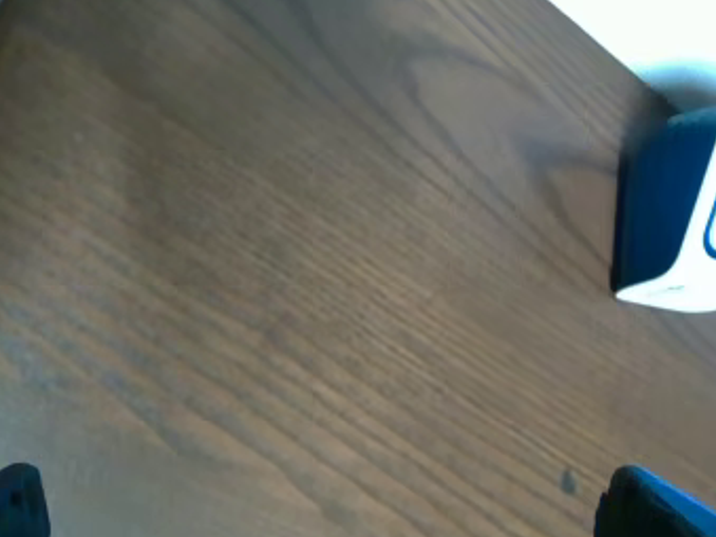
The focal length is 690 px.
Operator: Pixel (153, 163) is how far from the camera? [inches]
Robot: Roughly 12.9 inches.
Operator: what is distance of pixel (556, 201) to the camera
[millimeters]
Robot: Close to 445 millimeters.
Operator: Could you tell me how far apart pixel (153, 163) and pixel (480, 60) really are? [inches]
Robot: That's roughly 8.5 inches.
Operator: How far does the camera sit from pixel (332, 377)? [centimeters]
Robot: I'd estimate 36.3 centimeters.
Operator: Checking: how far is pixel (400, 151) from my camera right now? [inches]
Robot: It's about 15.5 inches away.
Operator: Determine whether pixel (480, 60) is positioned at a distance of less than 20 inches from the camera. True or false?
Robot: true
